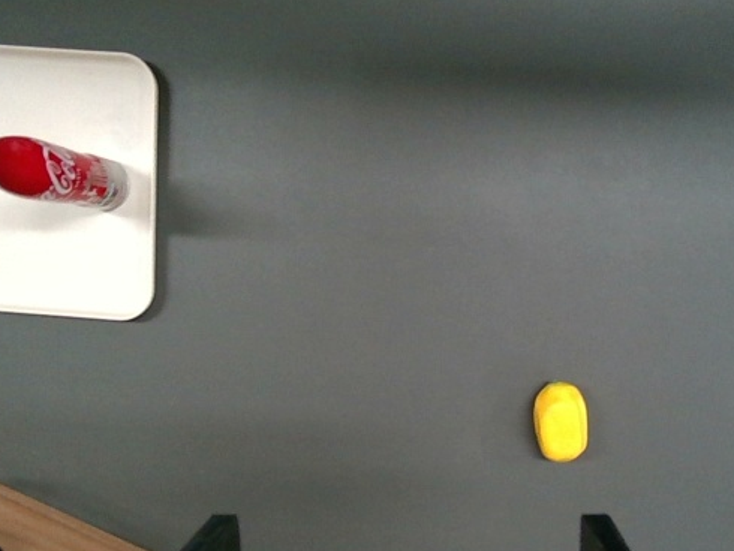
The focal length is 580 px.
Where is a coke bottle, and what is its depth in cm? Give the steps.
Location: (44, 172)
Endpoints: (34, 197), (42, 141)
Span in the image = √((42 - 34)² + (197 - 141)²) = 57 px
Real span ≈ 4.8 cm
Depth = focal length · real span / span in the image = 580 · 4.8 / 57 = 48.8 cm
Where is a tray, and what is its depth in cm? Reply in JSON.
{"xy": [59, 267], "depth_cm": 59.5}
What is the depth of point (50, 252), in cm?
59.4
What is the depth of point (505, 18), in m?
0.555
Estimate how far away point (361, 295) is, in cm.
58.8
